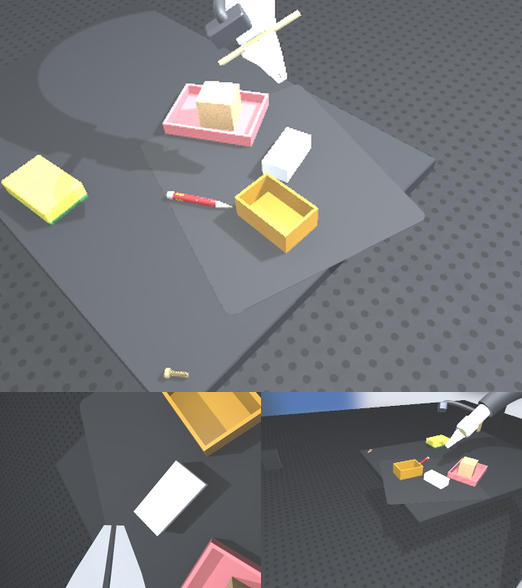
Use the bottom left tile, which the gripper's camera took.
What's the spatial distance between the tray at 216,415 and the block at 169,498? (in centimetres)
About 11.4 centimetres.
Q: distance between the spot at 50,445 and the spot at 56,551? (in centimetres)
About 96.9 centimetres.
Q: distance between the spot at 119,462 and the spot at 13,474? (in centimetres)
About 206.7 centimetres.
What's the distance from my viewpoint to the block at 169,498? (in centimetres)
About 22.1 centimetres.
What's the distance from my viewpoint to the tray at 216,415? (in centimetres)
About 22.1 centimetres.
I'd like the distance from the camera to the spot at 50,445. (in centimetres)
About 168.1 centimetres.
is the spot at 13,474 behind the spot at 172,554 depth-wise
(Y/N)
Y.
